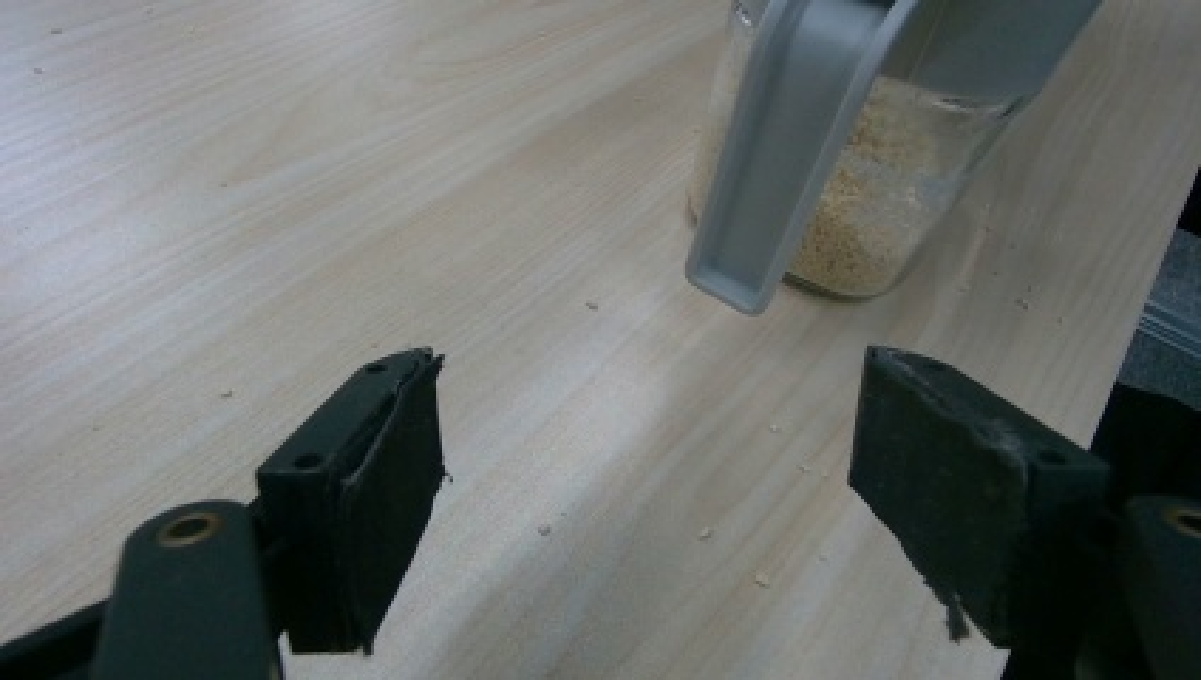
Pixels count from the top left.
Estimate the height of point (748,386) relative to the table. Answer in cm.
0.0 centimeters

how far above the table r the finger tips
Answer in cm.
4.1 centimeters

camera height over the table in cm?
13.6 centimeters

